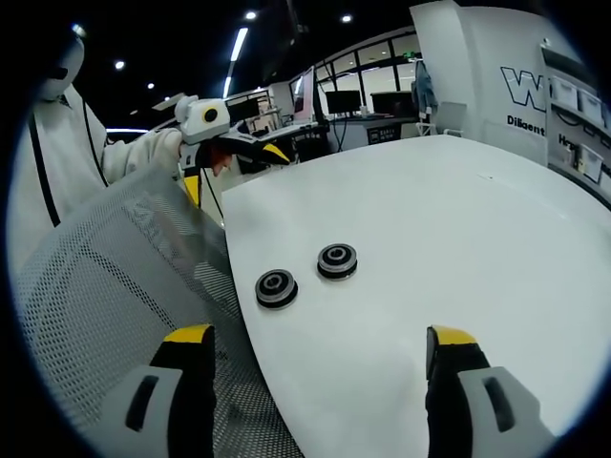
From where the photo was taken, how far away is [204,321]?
16.7 centimetres

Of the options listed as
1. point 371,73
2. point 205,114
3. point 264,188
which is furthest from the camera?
point 371,73

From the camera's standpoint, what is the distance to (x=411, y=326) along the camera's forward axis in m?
0.147

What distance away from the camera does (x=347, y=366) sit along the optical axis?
0.132 metres

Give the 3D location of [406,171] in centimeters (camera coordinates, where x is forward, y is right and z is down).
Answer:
(44.2, 22.3, -15.5)

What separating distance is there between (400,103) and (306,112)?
204.0 cm

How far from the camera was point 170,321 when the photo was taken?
0.132 m

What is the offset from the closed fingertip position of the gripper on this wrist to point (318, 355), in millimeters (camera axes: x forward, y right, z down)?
(19, -1, 37)

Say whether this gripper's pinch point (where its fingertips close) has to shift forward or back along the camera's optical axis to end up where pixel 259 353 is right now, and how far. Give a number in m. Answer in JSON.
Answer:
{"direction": "forward", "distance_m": 0.028}

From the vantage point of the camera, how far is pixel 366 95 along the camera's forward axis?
324.9 centimetres

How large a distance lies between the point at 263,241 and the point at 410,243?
20.7 centimetres

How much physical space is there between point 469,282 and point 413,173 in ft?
1.094

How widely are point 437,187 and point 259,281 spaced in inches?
14.52

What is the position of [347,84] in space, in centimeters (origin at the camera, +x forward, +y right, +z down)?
(343.8, 69.6, -322.8)

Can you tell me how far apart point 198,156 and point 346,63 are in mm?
4586

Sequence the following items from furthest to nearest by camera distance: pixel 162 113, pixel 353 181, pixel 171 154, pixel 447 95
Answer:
pixel 162 113 → pixel 447 95 → pixel 353 181 → pixel 171 154

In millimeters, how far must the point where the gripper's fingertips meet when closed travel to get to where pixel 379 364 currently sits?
60

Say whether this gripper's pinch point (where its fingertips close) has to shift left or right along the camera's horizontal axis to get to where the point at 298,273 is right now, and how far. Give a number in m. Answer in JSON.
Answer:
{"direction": "left", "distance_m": 0.023}

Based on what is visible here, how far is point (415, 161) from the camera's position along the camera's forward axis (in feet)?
1.623

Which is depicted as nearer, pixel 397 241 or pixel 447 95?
pixel 397 241

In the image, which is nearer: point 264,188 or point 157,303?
point 157,303

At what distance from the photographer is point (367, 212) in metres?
0.313

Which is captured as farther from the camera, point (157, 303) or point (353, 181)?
point (353, 181)

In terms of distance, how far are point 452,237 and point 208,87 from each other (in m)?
5.147

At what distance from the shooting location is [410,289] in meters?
0.180

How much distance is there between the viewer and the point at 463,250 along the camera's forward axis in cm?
20.2

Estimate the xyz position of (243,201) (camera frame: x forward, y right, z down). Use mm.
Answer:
(454, -166, -78)
